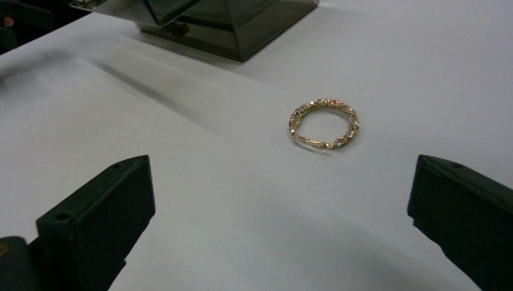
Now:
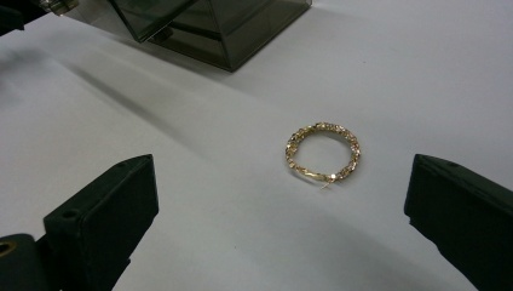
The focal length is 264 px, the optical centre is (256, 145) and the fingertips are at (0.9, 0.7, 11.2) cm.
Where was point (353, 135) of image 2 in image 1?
[352, 109]
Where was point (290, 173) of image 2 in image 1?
[293, 143]
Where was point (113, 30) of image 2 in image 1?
[137, 18]
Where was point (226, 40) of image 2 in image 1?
[238, 30]
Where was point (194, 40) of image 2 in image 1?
[208, 34]
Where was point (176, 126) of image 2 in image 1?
[189, 108]
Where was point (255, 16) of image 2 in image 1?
[265, 11]
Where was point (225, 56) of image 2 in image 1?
[236, 47]
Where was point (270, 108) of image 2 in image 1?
[276, 90]
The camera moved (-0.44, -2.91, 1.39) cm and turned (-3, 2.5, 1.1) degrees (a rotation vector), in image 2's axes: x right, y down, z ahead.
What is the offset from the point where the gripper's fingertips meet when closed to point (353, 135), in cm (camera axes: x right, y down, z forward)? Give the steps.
Match in image 1: (352, 109)
Lens distortion: small
With the camera's turn undone = (352, 109) rotated by (3, -2.5, -1.1) degrees = (339, 94)
Parallax in y = 94 − 135 = -41 px
Pixels from centre = 94 − 145 = -51 px
Depth = (focal length × move down − pixels from centre × move ahead) ÷ parallax = (264 × (-2.91) − (-51) × 1.39) ÷ (-41) = (-768.24 − (-70.89)) ÷ (-41) = -697.35 ÷ (-41) = 17.0 cm
Right of the camera = (x − centre x) × depth ÷ focal length = (353 − 256) × 17.0 ÷ 264 = 6.2 cm
Down from the camera = (y − centre y) × depth ÷ focal length = (135 − 145) × 17.0 ÷ 264 = -0.6 cm
From the fingertips = (right, down, depth) − fingertips = (6.2, -0.6, 17.0) − (0.9, 0.7, 11.2) = (5.3, -1.3, 5.8) cm
Is that point where the fingertips would close? no
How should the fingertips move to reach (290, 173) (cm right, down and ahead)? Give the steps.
Match in image 1: (293, 143)
Lens distortion: small
With the camera's turn undone = (293, 143) rotated by (3, -2.5, -1.1) degrees = (281, 129)
Parallax in y = 129 − 173 = -44 px
Pixels from centre = 129 − 145 = -16 px
Depth = (focal length × move down − pixels from centre × move ahead) ÷ parallax = (264 × (-2.91) − (-16) × 1.39) ÷ (-44) = (-768.24 − (-22.24)) ÷ (-44) = -746 ÷ (-44) = 17.0 cm
Right of the camera = (x − centre x) × depth ÷ focal length = (290 − 256) × 17.0 ÷ 264 = 2.2 cm
Down from the camera = (y − centre y) × depth ÷ focal length = (173 − 145) × 17.0 ÷ 264 = 1.8 cm
From the fingertips = (right, down, depth) − fingertips = (2.2, 1.8, 17.0) − (0.9, 0.7, 11.2) = (1.3, 1.1, 5.8) cm
Is that point where the fingertips would close? no
